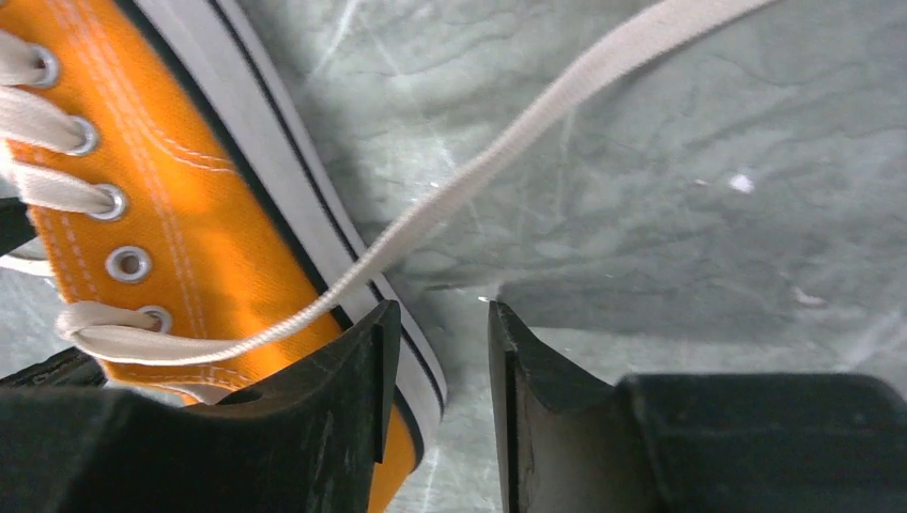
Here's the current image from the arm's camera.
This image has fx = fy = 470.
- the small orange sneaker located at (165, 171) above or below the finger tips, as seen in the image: Above.
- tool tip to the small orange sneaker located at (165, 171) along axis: 0.9 centimeters.
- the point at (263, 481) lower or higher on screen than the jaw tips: Lower.
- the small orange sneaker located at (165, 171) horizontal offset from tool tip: Left 6.9 centimeters.
